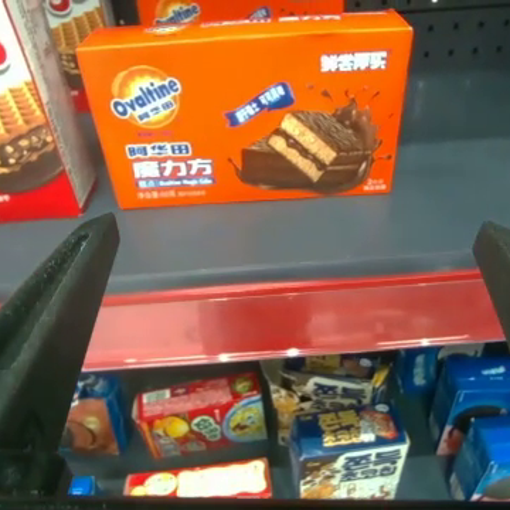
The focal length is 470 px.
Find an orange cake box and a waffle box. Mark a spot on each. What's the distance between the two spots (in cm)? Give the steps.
Orange cake box: pixel (248, 106), depth ≈ 25.8 cm
Waffle box: pixel (197, 417), depth ≈ 57.1 cm
Difference in the image plane ≈ 28.8 cm
Depth difference = 57.1 - 25.8 = 31.3 cm
Distance = sqrt(difference in the image plane^2 + depth difference^2) = sqrt(28.8^2 + 31.3^2) = 42.5 cm
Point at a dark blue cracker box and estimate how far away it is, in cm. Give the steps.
Location: (349, 441)
Opposite edges: (291, 451), (407, 451)
Apparent size = 407 - 291 = 116 px
True size ≈ 11.4 cm
Distance from the camera = focal length * true size / apparent size = 470 * 11.4 / 116 = 46.2 cm
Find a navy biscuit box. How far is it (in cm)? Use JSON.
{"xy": [480, 384], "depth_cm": 53.2}
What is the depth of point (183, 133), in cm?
26.7
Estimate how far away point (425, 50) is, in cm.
46.1
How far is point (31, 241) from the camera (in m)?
0.283
